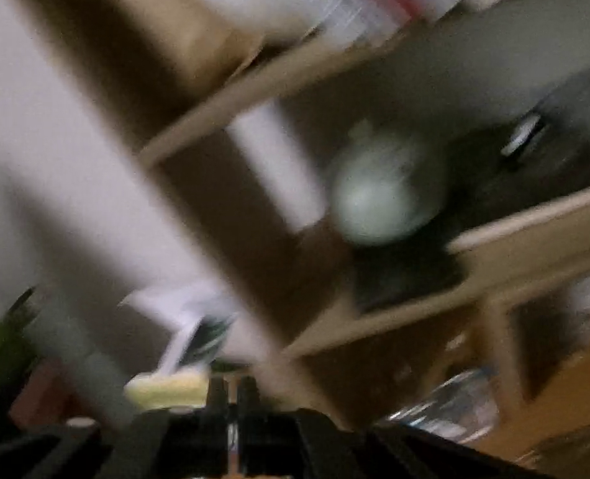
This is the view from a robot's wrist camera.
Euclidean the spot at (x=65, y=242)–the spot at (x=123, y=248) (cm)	8
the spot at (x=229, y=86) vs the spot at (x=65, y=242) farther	spot at (x=65, y=242)
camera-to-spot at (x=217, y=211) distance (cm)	27
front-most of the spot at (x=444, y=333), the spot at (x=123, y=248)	spot at (x=444, y=333)
